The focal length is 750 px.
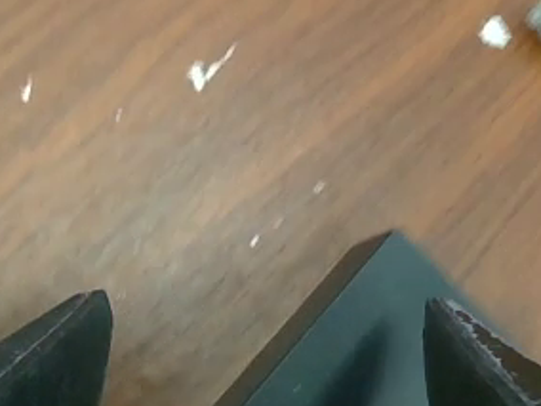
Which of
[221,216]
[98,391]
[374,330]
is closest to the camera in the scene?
[98,391]

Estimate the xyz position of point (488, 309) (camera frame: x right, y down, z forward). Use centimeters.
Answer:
(6.0, 2.9, 20.1)

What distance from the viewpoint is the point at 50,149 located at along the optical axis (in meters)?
0.180

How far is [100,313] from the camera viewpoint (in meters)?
0.145

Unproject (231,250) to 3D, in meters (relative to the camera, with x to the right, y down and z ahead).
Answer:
(-0.010, 0.012, 0.186)

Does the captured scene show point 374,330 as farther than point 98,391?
Yes

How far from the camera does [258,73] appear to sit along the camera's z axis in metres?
0.198

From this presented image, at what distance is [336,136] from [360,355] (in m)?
0.063

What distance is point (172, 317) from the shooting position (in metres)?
0.179

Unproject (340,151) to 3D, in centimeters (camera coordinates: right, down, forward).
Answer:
(1.9, -1.4, 19.9)

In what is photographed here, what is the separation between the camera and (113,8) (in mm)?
191

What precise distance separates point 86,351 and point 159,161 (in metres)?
0.063

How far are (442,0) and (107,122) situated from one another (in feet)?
0.346

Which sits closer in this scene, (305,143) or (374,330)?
(374,330)

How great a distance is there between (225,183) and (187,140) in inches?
0.58

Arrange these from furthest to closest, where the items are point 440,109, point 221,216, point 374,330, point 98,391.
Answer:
point 440,109 → point 221,216 → point 374,330 → point 98,391

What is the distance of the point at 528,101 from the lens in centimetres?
21.9

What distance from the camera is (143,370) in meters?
0.175

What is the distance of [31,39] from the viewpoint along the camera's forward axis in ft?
0.604

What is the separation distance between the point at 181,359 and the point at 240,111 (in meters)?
0.064

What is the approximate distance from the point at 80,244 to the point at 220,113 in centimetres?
4.8

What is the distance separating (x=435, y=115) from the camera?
209mm
